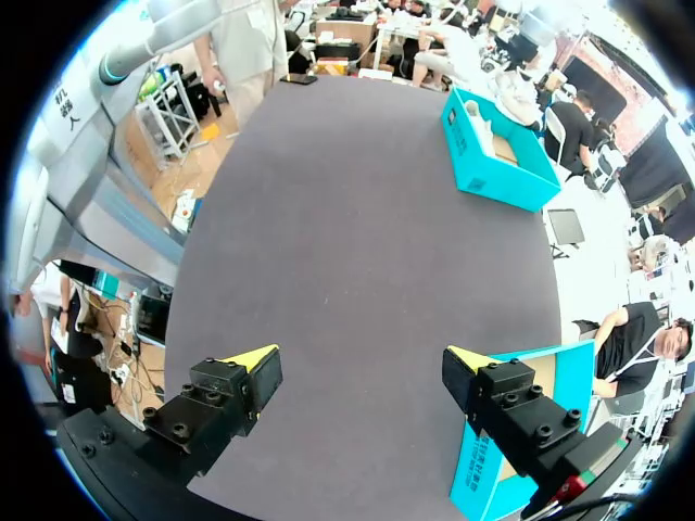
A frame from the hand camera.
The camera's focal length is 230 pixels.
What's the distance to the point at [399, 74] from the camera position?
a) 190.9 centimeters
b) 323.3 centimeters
a

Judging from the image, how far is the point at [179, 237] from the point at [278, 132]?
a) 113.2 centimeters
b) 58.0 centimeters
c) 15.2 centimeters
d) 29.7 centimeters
b

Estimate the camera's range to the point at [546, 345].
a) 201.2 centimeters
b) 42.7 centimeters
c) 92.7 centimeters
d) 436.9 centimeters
b

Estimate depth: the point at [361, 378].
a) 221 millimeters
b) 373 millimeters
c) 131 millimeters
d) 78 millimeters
b

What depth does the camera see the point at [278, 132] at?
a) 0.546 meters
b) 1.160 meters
a

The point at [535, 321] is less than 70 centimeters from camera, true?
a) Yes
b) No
a

